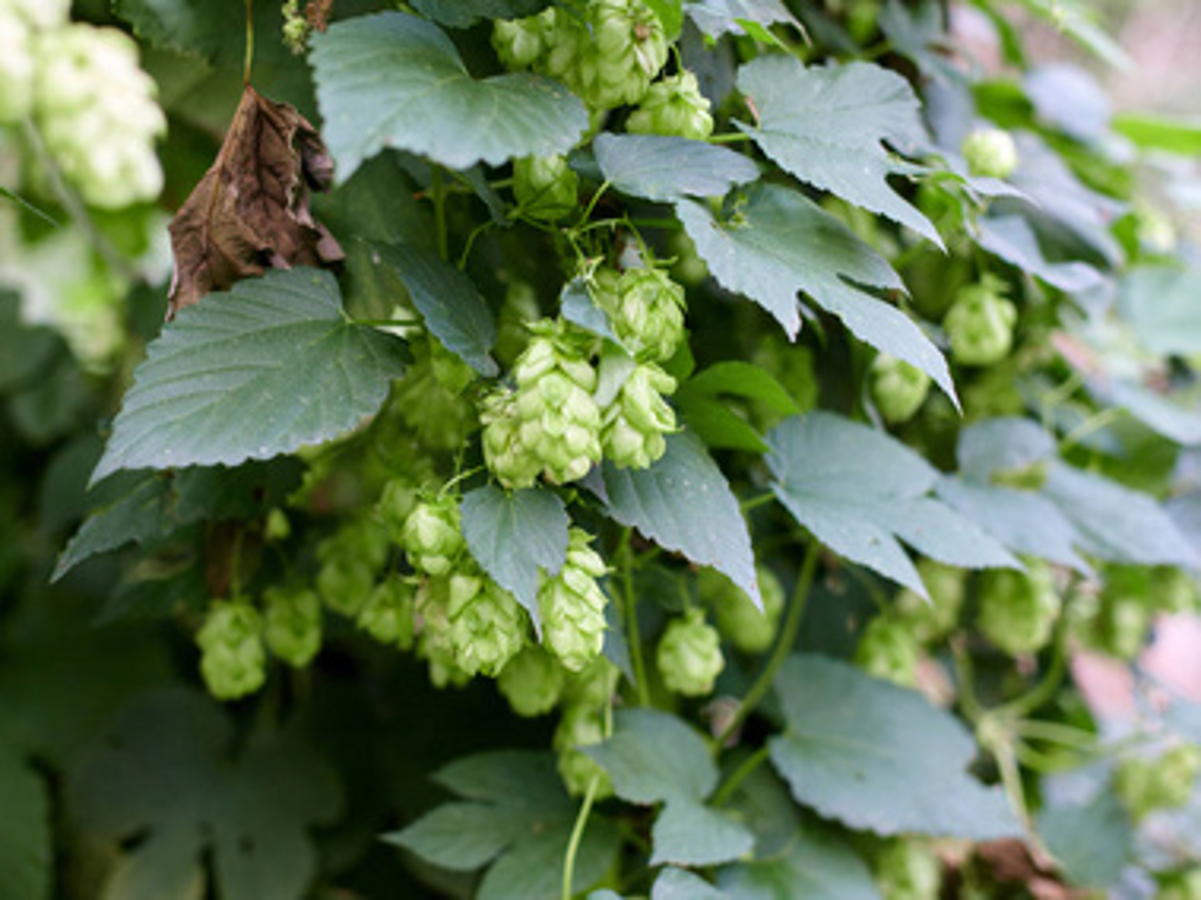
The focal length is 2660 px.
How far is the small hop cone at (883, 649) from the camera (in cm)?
74.1
